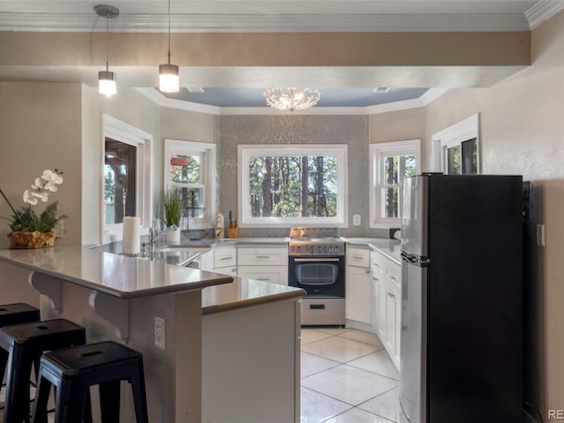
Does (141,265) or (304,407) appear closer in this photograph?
(141,265)

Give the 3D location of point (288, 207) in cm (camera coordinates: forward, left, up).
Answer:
(536, -8, 6)

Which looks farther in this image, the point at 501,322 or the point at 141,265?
the point at 501,322

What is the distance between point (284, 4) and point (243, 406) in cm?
208

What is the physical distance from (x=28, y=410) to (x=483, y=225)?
98.5 inches

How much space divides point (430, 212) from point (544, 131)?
783 mm

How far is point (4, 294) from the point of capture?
9.36 ft

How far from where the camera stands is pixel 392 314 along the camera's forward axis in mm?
3524

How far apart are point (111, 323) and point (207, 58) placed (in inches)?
61.5

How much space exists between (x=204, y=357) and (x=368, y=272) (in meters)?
2.90

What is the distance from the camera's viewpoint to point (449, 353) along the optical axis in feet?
7.85

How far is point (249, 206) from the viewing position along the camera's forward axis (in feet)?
17.5

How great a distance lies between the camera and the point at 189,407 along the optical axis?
5.39 feet

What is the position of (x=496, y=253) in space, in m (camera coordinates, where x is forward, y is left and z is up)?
(2.39, -1.23, -0.24)

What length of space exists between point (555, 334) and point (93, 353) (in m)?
2.31

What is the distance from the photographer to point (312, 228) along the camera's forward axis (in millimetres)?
5081

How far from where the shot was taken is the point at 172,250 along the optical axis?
401 centimetres

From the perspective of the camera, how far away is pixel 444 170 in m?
4.29

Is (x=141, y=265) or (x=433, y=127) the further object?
(x=433, y=127)

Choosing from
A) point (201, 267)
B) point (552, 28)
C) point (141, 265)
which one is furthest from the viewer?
point (201, 267)

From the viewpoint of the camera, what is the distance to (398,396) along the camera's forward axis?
297 cm

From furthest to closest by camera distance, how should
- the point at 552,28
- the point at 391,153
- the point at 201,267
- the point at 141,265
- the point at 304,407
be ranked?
1. the point at 391,153
2. the point at 201,267
3. the point at 304,407
4. the point at 552,28
5. the point at 141,265

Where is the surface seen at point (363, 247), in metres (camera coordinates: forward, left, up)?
(4.49, -0.87, -0.39)
